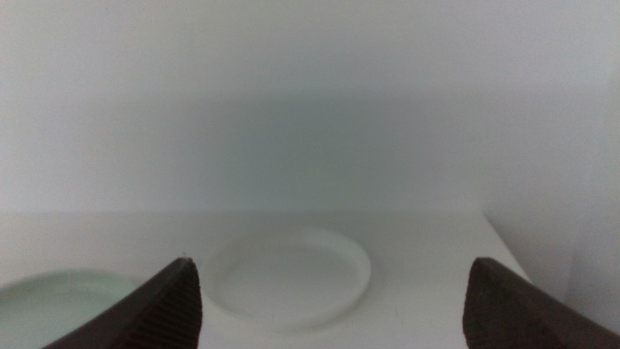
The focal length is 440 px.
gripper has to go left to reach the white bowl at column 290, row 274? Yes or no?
Yes.
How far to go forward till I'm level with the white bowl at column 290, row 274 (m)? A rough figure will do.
0.33
